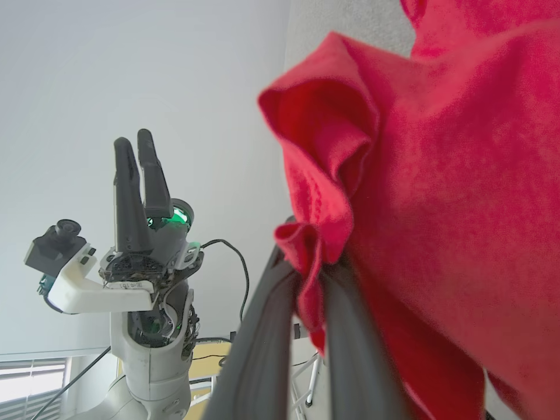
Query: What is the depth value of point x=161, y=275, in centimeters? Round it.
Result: 24 centimeters
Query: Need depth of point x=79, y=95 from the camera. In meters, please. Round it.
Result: 0.59 meters
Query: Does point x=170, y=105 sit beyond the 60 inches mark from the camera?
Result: no
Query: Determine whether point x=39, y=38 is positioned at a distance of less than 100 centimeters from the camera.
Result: yes
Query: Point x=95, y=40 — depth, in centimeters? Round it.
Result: 58 centimeters
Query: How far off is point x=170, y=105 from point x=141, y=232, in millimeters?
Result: 477 millimeters
